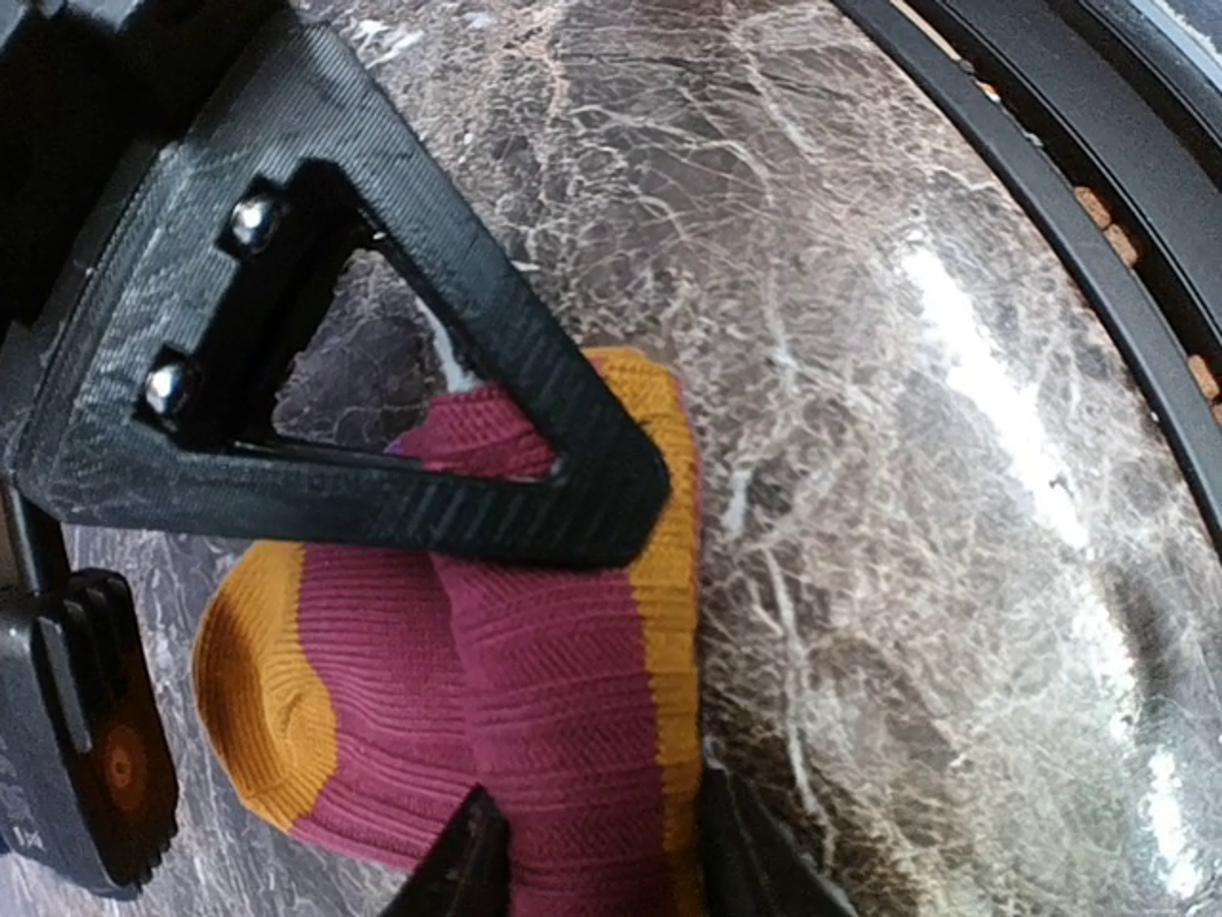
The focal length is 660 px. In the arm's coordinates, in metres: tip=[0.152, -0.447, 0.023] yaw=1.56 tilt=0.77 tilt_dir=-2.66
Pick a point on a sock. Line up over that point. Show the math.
Sock: at (516, 707)
Spot straight below the gripper: (609, 802)
Offset right in the picture ≈ -0.004 m
Offset up in the picture ≈ 0.017 m
Picture right, in the arm's axes = (cos(yaw), sin(yaw)) = (cos(1.56), sin(1.56)) = (0.011, 1.000)
Picture up, in the arm's axes = (-sin(yaw), cos(yaw)) = (-1.000, 0.011)
Move = offset right · picture right + offset up · picture up = -0.004 · (0.011, 1.000) + 0.017 · (-1.000, 0.011) = (-0.017, -0.004) m
New position = tip + move = (0.152, -0.447) + (-0.017, -0.004) = (0.135, -0.451) m
Distance to move = √((-0.017)² + (-0.004)²) = 0.017 m
Lined up before the move (within 0.02 m)? 0.017 < 0.02, so yes
